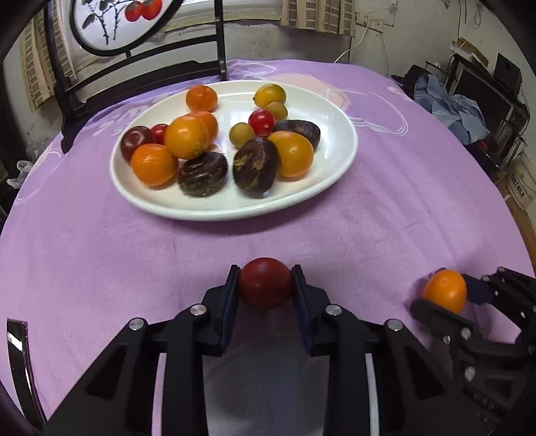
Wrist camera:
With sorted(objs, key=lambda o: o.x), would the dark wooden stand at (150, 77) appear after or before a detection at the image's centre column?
before

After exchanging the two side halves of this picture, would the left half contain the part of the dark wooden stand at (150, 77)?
no

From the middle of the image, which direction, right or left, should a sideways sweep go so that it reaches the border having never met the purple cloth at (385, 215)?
left

